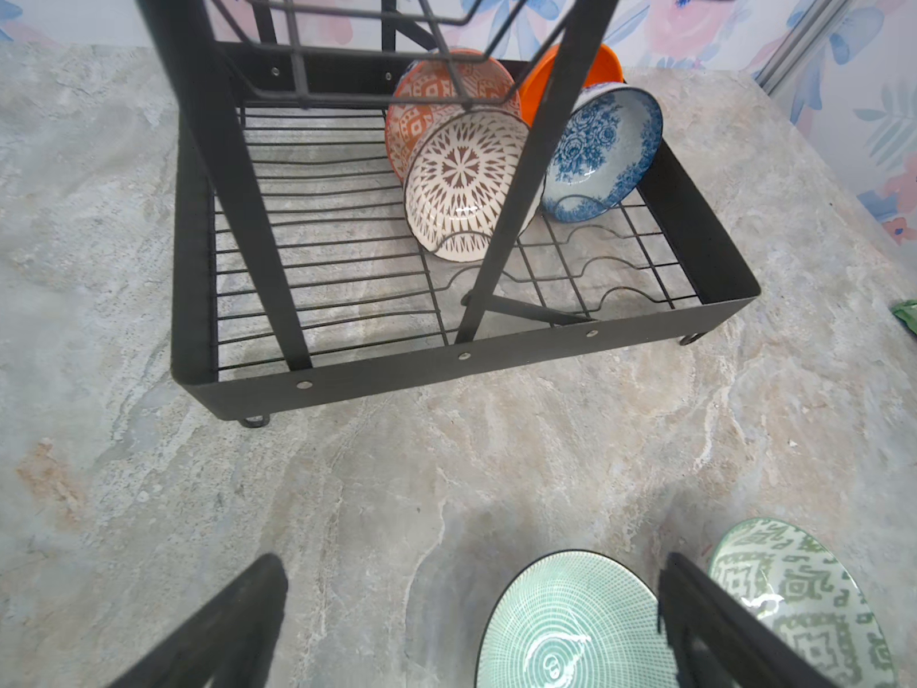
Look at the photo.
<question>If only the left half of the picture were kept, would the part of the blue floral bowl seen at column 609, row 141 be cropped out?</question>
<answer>yes</answer>
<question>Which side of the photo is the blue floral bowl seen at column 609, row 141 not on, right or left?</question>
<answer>left</answer>
